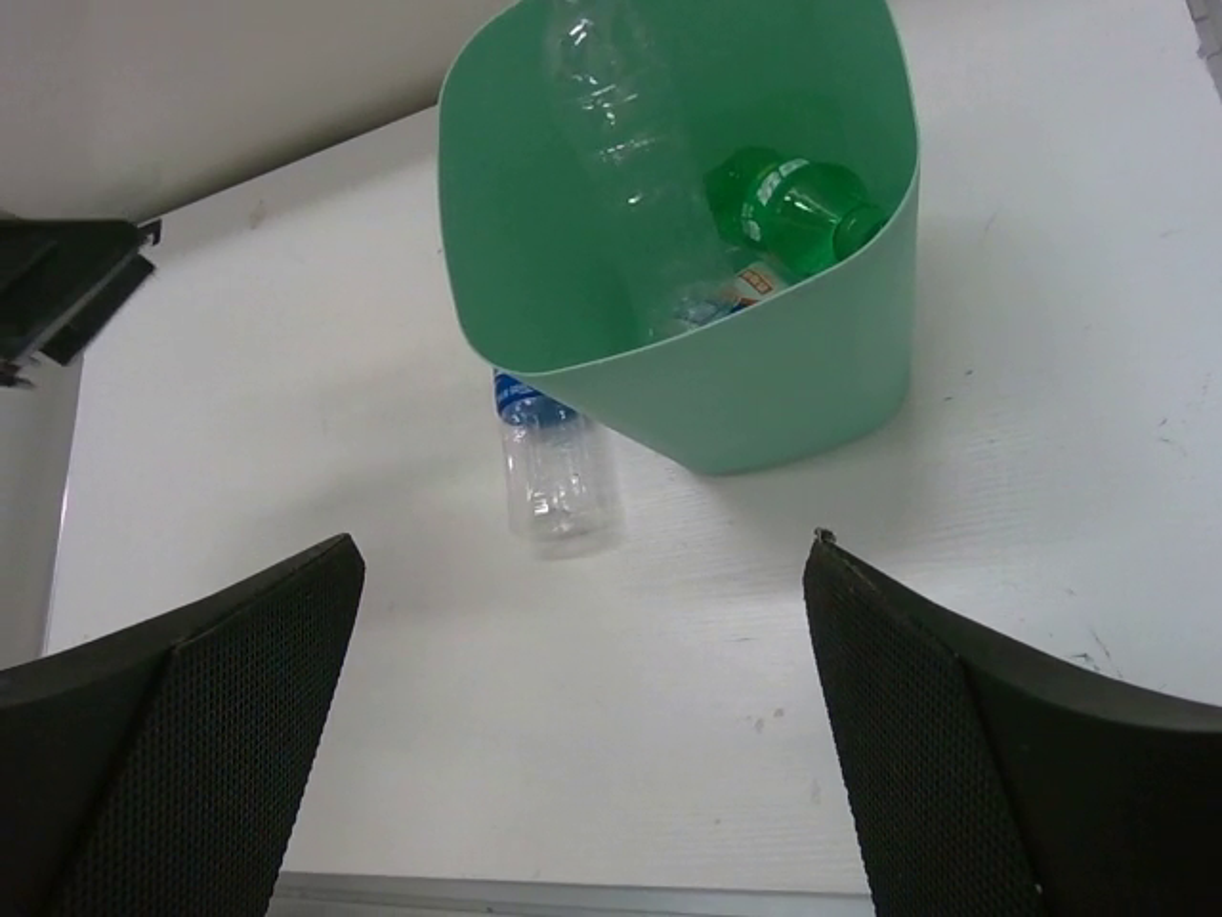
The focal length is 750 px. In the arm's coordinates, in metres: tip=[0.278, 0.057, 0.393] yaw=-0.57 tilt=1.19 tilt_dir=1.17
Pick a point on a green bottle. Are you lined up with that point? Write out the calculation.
Green bottle: at (804, 211)
Going straight down, the gripper lands at: (834, 639)
Gap right in the picture ≈ 0.018 m (measured parallel to the ground, though from here the point appears left of the landing spot)
Gap up in the picture ≈ 0.223 m
Picture right, in the arm's axes = (cos(yaw), sin(yaw)) = (cos(-0.57), sin(-0.57)) = (0.842, -0.540)
Picture up, in the arm's axes = (-sin(yaw), cos(yaw)) = (0.540, 0.842)
Move = gap right × picture right + gap up × picture up = 0.018 × (0.842, -0.540) + 0.223 × (0.540, 0.842) = (0.136, 0.178) m
New position = tip + move = (0.278, 0.057) + (0.136, 0.178) = (0.414, 0.235) m
Distance to move = √(0.136² + 0.178²) = 0.224 m
Lined up (within 0.02 m)? 0.224 ≥ 0.02, so no
